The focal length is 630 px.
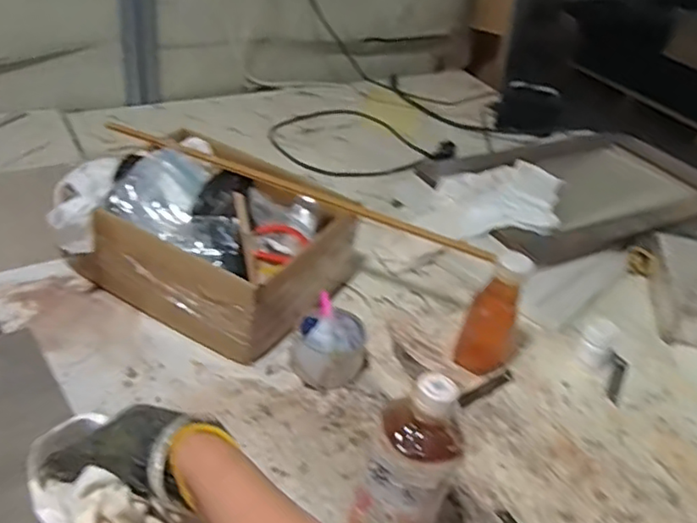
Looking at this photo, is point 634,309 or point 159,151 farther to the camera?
point 634,309

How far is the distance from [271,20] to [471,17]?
2.065 feet

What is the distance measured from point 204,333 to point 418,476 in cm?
41.5

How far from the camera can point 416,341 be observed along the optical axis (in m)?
0.86

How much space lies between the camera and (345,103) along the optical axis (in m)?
1.52

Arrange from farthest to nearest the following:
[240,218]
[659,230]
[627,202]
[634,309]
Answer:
[627,202]
[659,230]
[634,309]
[240,218]

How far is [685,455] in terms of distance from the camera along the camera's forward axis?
2.476 feet

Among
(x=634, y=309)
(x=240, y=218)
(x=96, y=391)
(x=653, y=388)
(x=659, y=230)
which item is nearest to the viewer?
(x=96, y=391)

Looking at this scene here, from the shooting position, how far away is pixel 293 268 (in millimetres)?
724

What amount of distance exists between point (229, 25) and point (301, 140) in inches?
11.47

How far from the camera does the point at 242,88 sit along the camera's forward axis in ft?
4.69

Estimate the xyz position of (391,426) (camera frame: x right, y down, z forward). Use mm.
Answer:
(33, 132, 502)

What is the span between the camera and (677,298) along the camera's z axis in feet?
3.09

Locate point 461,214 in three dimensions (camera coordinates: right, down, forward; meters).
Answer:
(0.177, -0.073, 1.040)

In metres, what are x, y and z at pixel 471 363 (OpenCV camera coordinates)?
(0.153, 0.131, 0.816)

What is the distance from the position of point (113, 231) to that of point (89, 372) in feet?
0.56

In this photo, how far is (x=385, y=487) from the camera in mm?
514

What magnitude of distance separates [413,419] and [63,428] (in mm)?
265

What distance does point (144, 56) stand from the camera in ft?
4.31

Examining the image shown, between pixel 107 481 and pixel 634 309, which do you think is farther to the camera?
pixel 634 309

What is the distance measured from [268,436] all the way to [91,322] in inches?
11.12

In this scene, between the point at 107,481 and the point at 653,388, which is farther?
the point at 653,388

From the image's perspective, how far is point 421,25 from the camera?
165.9 cm
